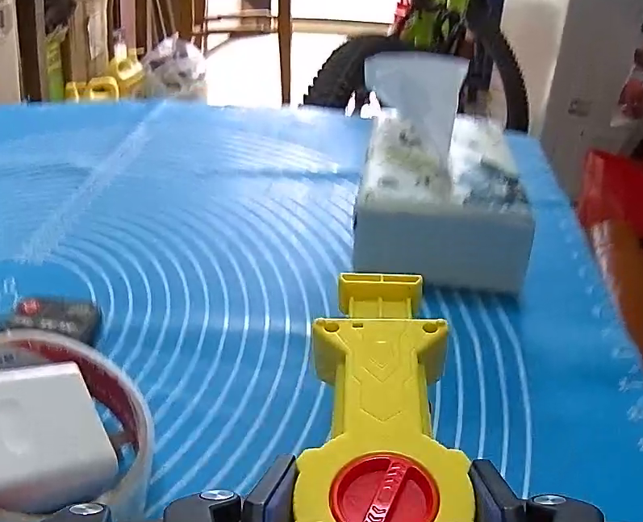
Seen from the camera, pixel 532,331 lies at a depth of 29 centimeters.
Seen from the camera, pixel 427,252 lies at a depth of 30 centimeters.
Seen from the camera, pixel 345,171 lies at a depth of 44 centimeters.
